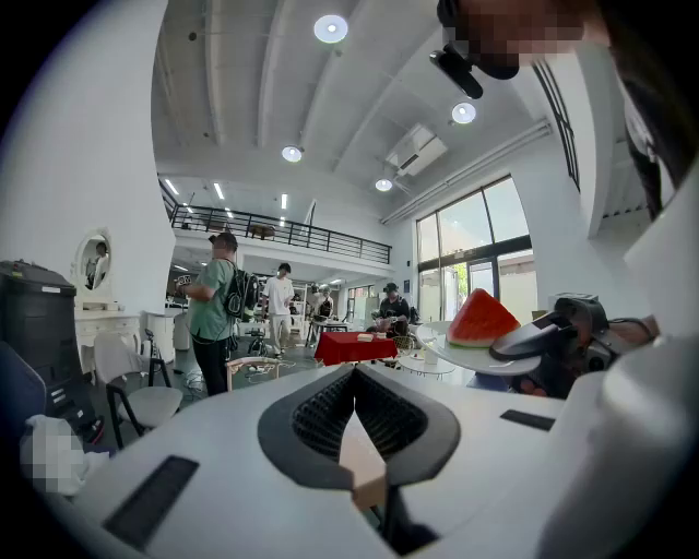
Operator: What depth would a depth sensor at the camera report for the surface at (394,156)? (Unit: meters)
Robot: 4.01 m
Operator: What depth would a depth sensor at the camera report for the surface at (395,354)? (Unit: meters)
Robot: 1.87 m
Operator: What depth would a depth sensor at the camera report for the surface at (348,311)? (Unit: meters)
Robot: 8.31 m
